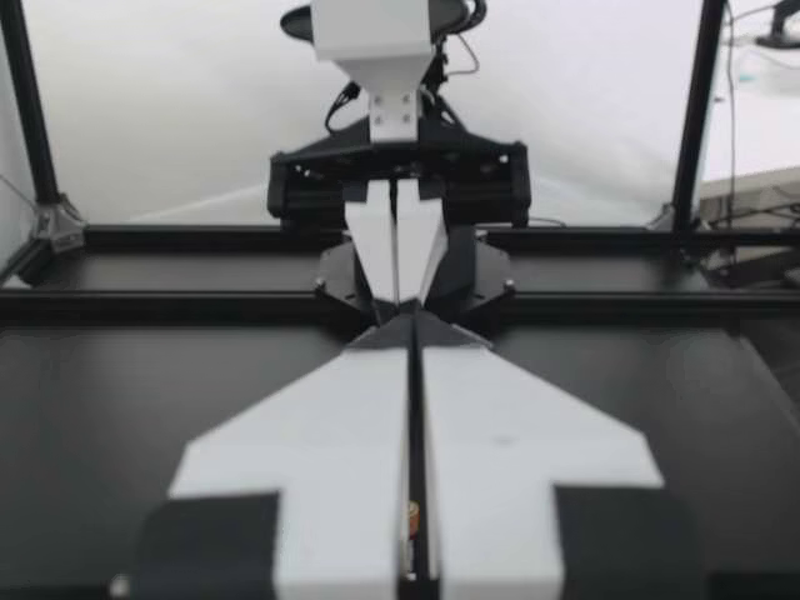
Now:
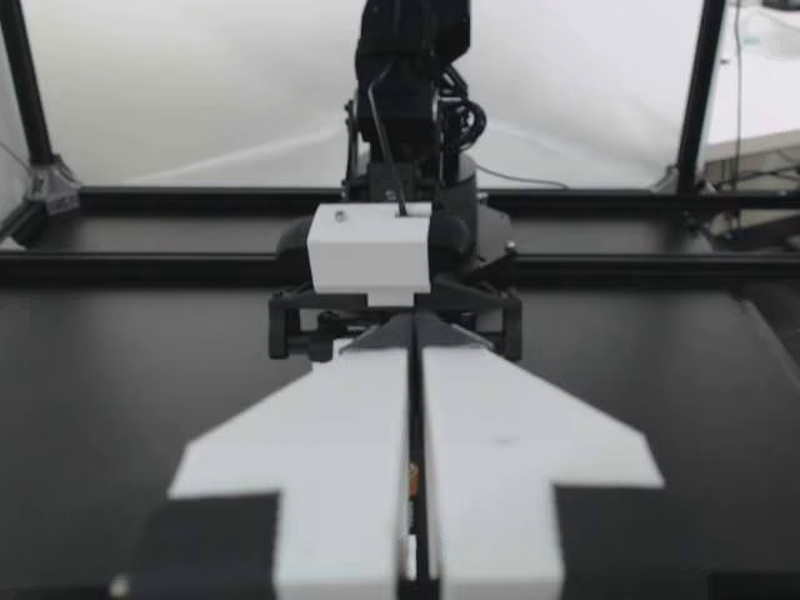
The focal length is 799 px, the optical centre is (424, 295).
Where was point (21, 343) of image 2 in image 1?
[26, 381]
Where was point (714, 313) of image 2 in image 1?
[711, 350]
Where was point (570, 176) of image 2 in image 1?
[568, 215]
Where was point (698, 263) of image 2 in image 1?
[694, 299]
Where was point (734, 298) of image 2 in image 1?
[730, 335]
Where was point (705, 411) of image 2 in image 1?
[703, 449]
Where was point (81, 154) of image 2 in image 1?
[87, 193]
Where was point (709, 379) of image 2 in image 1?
[706, 416]
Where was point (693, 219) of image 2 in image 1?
[689, 256]
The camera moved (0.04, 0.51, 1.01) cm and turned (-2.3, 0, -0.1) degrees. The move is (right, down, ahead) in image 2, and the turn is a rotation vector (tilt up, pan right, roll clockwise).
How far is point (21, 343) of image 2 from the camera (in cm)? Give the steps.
Match in image 1: (26, 381)
Lens distortion: small
Corrected for the turn = (26, 381) rotated by (2.3, 0, 0.1) degrees = (27, 348)
Parallax in x = 27 - 21 = 6 px, too small to triangulate
Depth by eye ≈ 66.6 cm
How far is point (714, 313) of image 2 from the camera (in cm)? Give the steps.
Match in image 1: (711, 350)
Lens distortion: small
Corrected for the turn = (711, 350) rotated by (2.3, 0, 0.1) degrees = (710, 318)
Parallax in y = 318 - 313 = 5 px, too small to triangulate
Depth by eye ≈ 70.1 cm
